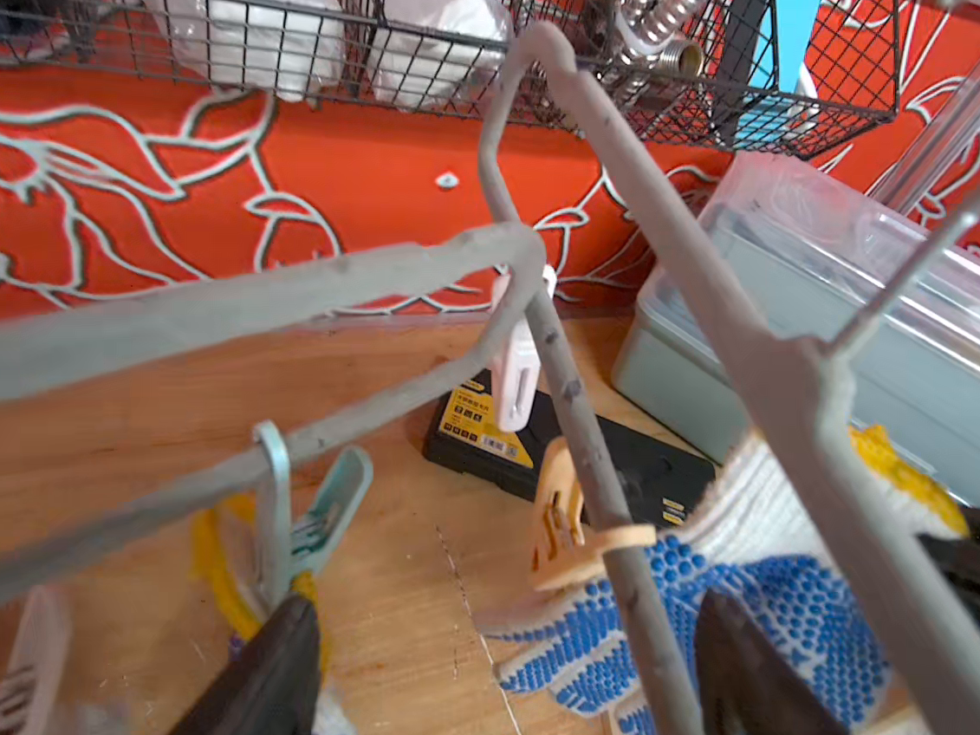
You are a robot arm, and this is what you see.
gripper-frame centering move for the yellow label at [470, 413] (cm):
left 2.4; down 20.8
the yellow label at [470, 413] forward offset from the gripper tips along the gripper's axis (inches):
12.5
